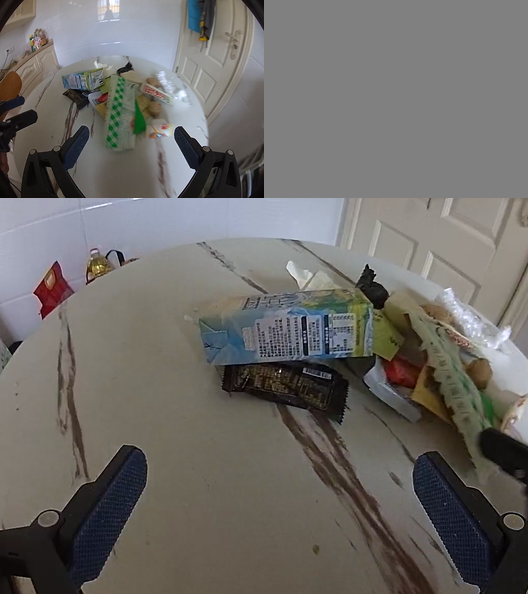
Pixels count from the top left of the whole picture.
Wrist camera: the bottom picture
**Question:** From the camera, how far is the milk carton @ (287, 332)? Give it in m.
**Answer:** 0.276 m

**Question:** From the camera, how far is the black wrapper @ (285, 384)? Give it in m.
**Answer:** 0.287 m

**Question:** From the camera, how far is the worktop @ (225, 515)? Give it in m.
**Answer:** 0.214 m

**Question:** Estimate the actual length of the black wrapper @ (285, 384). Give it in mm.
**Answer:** 109 mm

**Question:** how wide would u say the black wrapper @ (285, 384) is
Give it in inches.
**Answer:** 1.5 in

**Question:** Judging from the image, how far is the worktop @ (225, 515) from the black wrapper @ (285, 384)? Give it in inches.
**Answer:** 4.9 in

